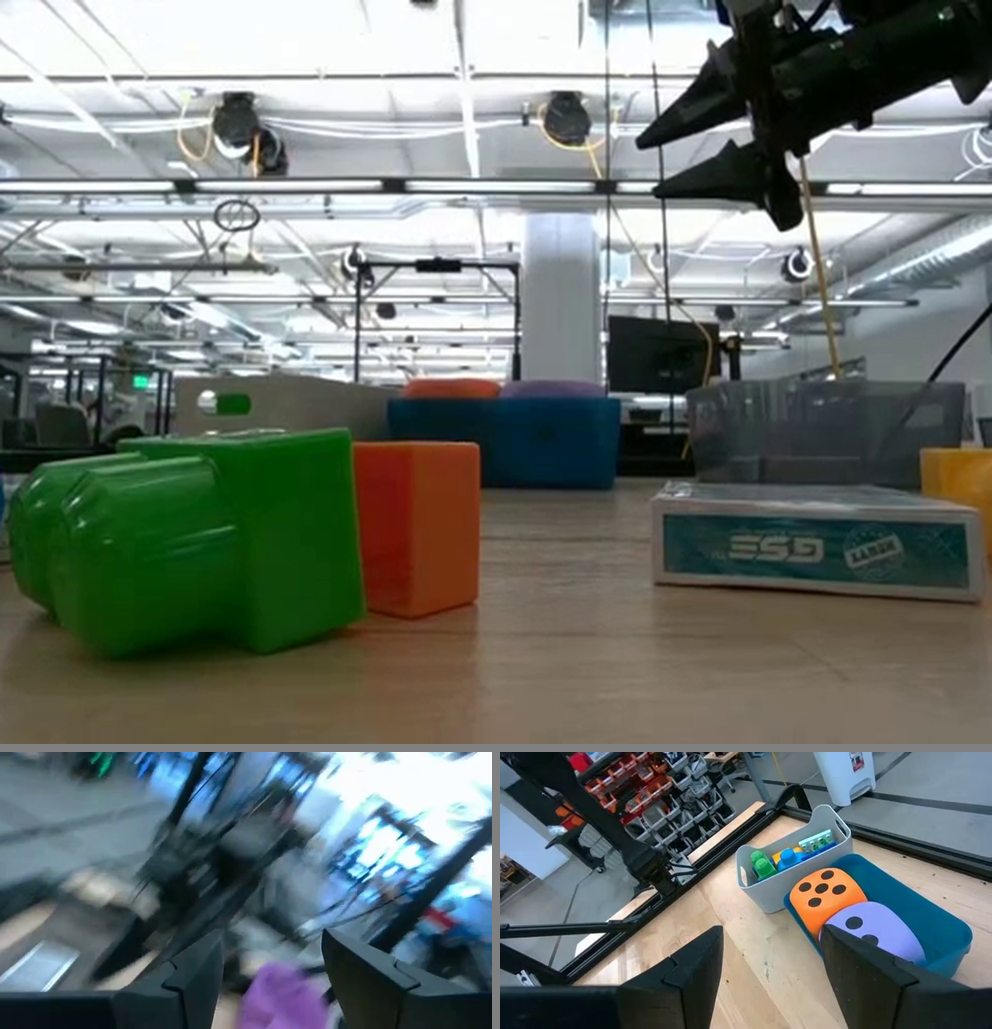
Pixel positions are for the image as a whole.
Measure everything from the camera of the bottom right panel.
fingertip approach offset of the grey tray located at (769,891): 28.3 cm
